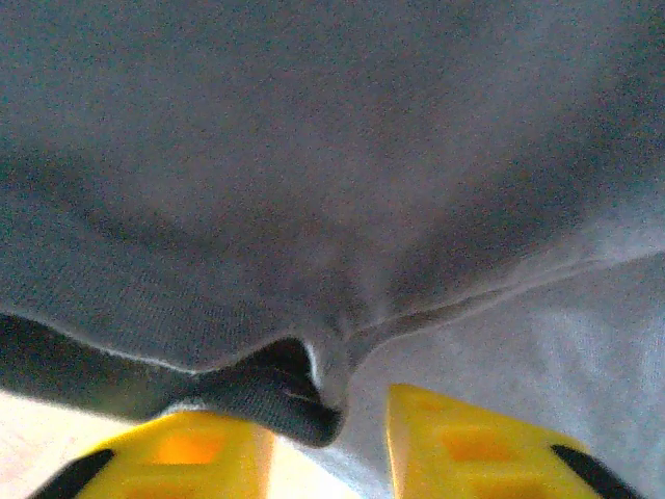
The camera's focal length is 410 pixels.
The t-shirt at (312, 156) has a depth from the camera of 8.0 cm.
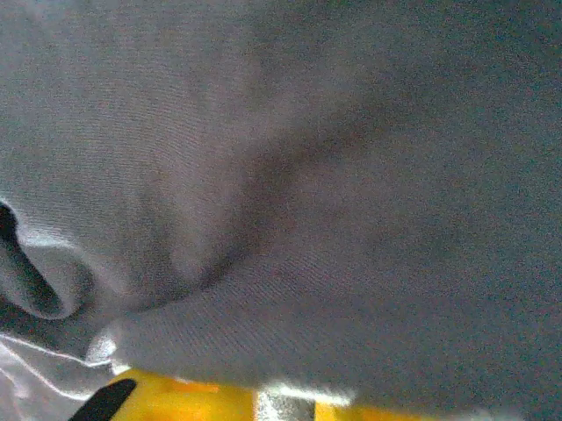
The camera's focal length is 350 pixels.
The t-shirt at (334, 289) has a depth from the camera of 8.1 cm.
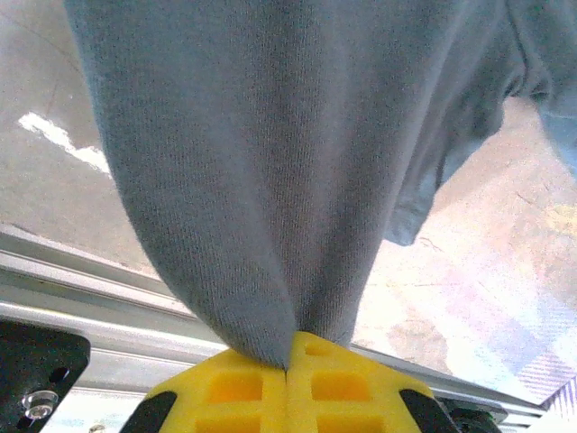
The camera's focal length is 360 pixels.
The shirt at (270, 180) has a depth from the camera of 13.4 cm.
